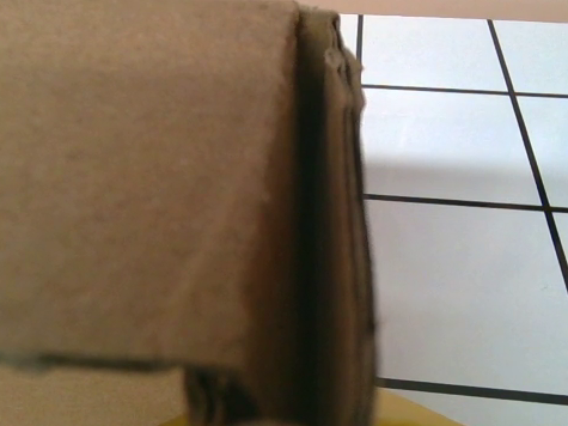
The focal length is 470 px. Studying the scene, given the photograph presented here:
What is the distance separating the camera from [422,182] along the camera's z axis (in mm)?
255

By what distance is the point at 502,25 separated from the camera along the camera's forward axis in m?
0.36

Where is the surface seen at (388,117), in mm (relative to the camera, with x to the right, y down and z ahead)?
(64, -59, 292)

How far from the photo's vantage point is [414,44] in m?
0.35

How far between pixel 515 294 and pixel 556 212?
0.198 feet

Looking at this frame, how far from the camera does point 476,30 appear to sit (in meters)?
0.36

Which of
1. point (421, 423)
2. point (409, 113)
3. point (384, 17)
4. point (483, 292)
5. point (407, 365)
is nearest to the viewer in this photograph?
point (421, 423)

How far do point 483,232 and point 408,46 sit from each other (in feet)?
0.57

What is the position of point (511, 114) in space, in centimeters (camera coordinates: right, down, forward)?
(14.1, -6.1, 29.1)

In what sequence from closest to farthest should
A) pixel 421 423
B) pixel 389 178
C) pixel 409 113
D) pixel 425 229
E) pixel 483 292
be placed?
pixel 421 423
pixel 483 292
pixel 425 229
pixel 389 178
pixel 409 113

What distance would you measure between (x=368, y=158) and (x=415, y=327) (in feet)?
0.35

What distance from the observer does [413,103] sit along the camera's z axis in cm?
30.1

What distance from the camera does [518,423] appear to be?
0.563 feet

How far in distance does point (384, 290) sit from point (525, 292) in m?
0.06

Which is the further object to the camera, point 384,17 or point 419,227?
point 384,17

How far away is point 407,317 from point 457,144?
122 millimetres

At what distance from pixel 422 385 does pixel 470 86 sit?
210 mm

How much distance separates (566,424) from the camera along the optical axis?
0.17 metres

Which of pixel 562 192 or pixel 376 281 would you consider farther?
pixel 562 192

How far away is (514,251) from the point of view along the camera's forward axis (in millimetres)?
223

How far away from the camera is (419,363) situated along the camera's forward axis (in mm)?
189

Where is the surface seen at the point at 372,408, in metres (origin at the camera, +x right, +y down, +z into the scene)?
(0.014, 0.031, 0.074)

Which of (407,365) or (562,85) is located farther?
(562,85)
